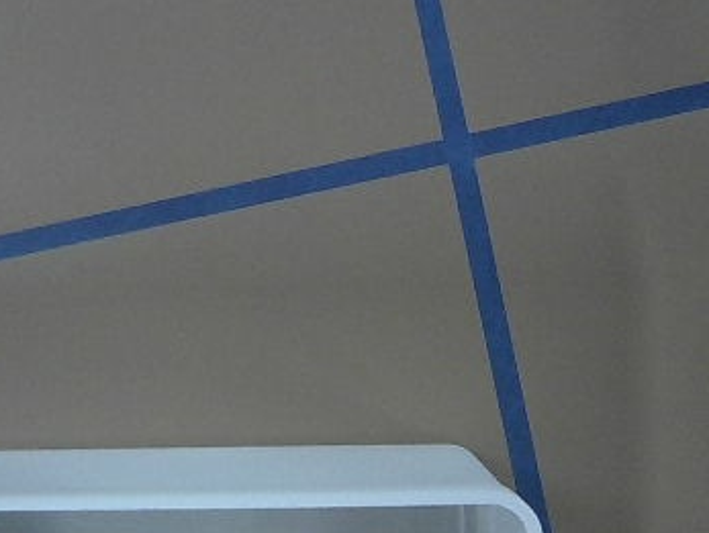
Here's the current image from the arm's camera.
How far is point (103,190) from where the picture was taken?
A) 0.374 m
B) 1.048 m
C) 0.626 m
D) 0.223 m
A) 0.374 m
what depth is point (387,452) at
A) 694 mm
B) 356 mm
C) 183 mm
B) 356 mm
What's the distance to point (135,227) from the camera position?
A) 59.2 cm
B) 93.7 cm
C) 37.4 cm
C) 37.4 cm
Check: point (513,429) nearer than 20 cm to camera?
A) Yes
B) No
B) No
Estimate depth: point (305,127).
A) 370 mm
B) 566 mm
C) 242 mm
A) 370 mm
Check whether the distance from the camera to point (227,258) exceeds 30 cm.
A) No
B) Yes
B) Yes
